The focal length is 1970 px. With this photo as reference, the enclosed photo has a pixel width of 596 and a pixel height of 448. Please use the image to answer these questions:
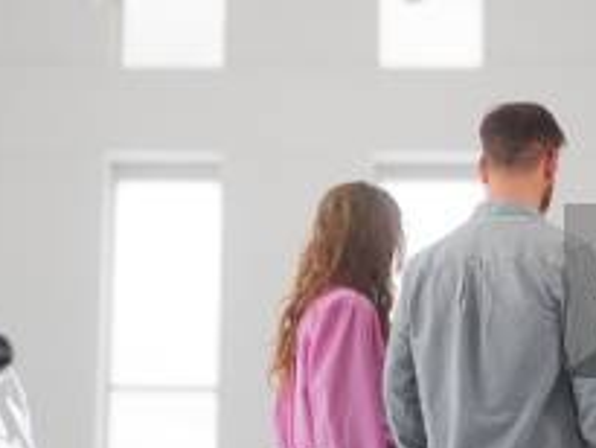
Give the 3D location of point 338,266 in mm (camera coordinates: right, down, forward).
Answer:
(84, 86, 4050)

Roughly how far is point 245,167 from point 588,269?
8.42 meters

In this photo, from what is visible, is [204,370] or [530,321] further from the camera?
[204,370]

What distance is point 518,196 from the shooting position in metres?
3.44

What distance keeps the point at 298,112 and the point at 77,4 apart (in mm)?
1521

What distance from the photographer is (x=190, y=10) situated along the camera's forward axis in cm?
1212

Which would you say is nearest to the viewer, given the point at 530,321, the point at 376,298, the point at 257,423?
the point at 530,321

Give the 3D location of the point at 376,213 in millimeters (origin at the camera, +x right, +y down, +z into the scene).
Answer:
(162, -21, 4064)

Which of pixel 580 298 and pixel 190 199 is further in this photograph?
pixel 190 199

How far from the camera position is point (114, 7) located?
12.0 m

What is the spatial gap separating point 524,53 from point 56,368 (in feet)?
11.0

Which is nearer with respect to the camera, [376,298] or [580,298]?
[580,298]

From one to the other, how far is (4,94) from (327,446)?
825 cm

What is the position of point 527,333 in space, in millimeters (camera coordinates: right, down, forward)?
(384, 183, 3298)

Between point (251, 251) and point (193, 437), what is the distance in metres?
1.15

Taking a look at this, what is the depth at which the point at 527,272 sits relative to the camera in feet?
11.0

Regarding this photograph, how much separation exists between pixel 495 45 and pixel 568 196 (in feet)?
3.37

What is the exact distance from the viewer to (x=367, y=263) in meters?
4.05

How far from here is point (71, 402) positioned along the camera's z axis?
37.8 ft

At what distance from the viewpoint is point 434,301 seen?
11.2 ft

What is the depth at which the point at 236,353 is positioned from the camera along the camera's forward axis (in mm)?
11517

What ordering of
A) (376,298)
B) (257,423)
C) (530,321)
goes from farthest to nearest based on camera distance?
(257,423), (376,298), (530,321)

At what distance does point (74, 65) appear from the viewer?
1193 cm
